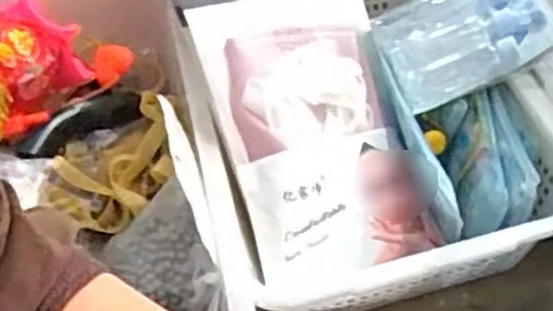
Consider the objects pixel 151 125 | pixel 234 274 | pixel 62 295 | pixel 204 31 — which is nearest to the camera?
pixel 62 295

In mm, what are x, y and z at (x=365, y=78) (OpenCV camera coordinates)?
(78, -67, 662)

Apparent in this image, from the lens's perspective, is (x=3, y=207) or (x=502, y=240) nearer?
(x=3, y=207)

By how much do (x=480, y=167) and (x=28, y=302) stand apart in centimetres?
42.6

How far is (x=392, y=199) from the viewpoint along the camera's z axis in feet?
2.124

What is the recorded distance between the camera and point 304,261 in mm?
607

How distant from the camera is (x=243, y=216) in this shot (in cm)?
61.0

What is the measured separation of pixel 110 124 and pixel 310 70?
0.213 metres

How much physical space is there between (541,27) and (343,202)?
0.779 ft

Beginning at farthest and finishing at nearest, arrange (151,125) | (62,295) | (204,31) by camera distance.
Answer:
(151,125)
(204,31)
(62,295)

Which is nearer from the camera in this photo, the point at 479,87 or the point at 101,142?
the point at 479,87

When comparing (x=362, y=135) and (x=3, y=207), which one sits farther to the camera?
(x=362, y=135)

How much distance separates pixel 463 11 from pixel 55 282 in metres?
0.484

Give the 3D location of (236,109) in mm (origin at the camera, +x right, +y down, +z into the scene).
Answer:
(-32, -38, 628)

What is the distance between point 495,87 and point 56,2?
1.454 ft

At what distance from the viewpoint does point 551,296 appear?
0.683 m

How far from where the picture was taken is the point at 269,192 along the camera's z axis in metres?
0.614

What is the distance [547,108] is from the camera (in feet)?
2.084

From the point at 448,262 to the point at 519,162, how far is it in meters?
0.123

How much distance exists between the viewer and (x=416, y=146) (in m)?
0.652

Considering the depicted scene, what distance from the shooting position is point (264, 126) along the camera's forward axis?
24.56 inches

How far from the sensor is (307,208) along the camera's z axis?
61.6cm

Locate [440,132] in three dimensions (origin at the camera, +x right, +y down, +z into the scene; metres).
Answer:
(0.151, -0.021, 0.696)
